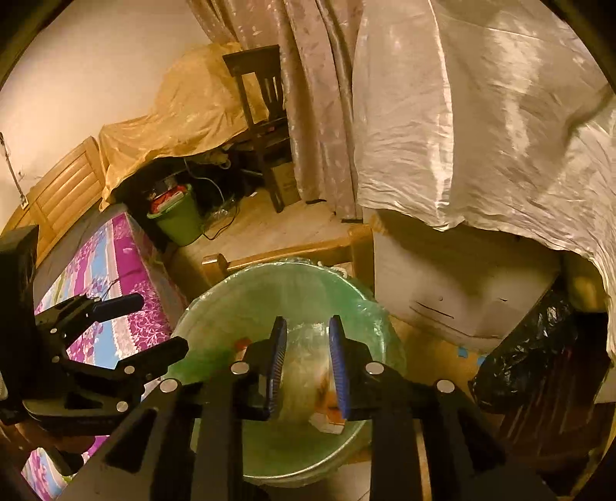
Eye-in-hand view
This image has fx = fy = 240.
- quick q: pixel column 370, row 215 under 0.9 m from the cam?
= Yes.
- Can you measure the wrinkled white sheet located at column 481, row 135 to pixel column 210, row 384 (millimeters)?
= 347
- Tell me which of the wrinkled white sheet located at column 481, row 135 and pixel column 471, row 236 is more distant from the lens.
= pixel column 471, row 236
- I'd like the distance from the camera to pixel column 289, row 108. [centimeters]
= 99.5
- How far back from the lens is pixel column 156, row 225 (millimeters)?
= 1273
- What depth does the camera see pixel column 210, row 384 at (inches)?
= 2.8
